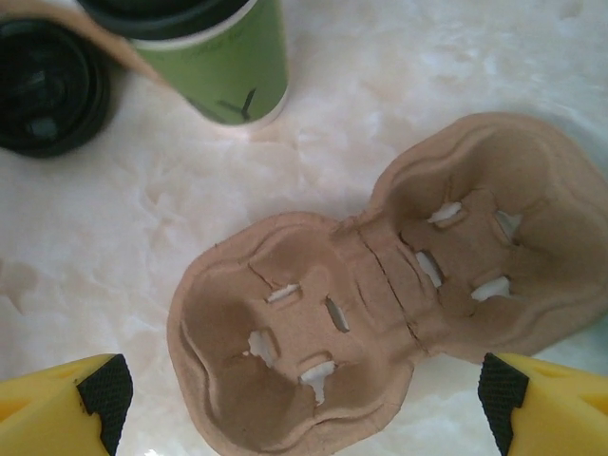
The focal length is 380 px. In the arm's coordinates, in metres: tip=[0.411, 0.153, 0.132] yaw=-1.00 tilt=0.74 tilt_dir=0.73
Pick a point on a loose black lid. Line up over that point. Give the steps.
Loose black lid: at (43, 85)
Spot straight below the gripper: (336, 355)
Gap right in the picture ~ -0.191 m
Gap up in the picture ~ 0.175 m
Picture right, in the arm's axes = (cos(yaw), sin(yaw)) = (cos(-1.00), sin(-1.00)) = (0.540, -0.841)
Picture up, in the arm's axes = (-sin(yaw), cos(yaw)) = (0.841, 0.540)
Move = gap right * picture right + gap up * picture up = -0.191 * (0.540, -0.841) + 0.175 * (0.841, 0.540) = (0.044, 0.255) m
New position = tip + move = (0.411, 0.153) + (0.044, 0.255) = (0.455, 0.408) m
Length of the move = sqrt(0.044**2 + 0.255**2) = 0.259 m
Lined up before the move (within 0.02 m)? 0.259 >= 0.02, so no
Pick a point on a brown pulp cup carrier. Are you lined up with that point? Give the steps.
Brown pulp cup carrier: at (380, 304)
Spot straight below the gripper: (336, 355)
Gap right in the picture ~ 0.023 m
Gap up in the picture ~ 0.023 m
Picture right, in the arm's axes = (cos(yaw), sin(yaw)) = (cos(-1.00), sin(-1.00)) = (0.540, -0.841)
Picture up, in the arm's axes = (-sin(yaw), cos(yaw)) = (0.841, 0.540)
Move = gap right * picture right + gap up * picture up = 0.023 * (0.540, -0.841) + 0.023 * (0.841, 0.540) = (0.032, -0.007) m
New position = tip + move = (0.411, 0.153) + (0.032, -0.007) = (0.443, 0.146) m
Length of the move = sqrt(0.032**2 + (-0.007)**2) = 0.033 m
Lined up (within 0.02 m)? 0.033 >= 0.02, so no
